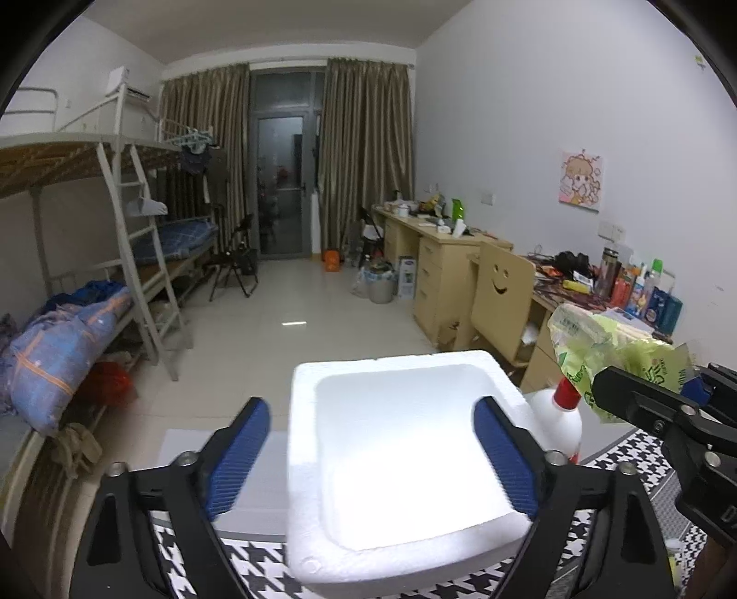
The camera's distance to point (602, 259) comes out to 87cm.
Of point (546, 181) and point (358, 336), the more remote from the camera is point (358, 336).
Looking through the camera, point (527, 207) is about 152cm away.
A string stretched from point (377, 339) to point (546, 181) would measure 154cm.
Point (377, 339) appears at a camera distance of 198cm.
The camera sees point (515, 167) at a depth of 153cm.
The camera's distance to point (313, 349) comes out to 184cm.
